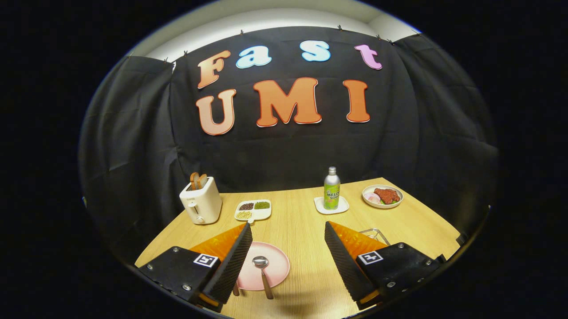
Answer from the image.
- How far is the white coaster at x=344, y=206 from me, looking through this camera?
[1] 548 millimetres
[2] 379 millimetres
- [1]
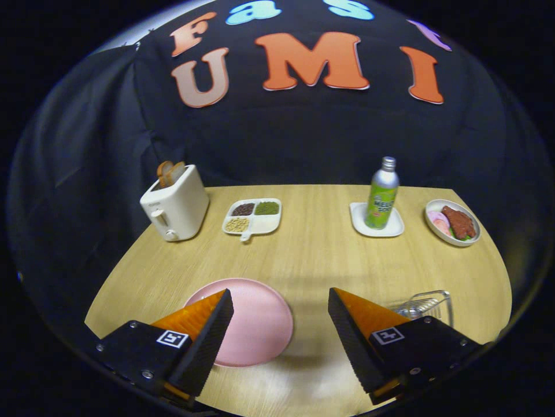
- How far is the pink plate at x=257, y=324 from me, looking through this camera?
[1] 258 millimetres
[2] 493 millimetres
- [1]
